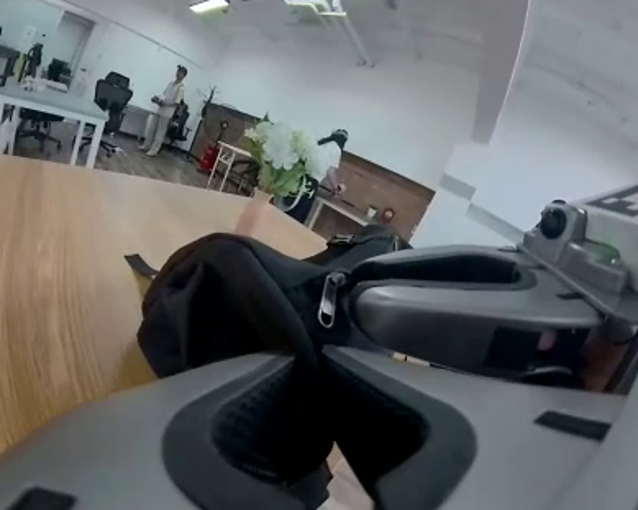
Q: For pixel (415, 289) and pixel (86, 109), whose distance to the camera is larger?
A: Pixel (86, 109)
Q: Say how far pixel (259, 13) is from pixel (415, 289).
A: 5.01 metres
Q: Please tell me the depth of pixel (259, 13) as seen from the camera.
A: 2.94 metres
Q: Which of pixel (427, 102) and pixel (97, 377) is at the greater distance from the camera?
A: Pixel (427, 102)
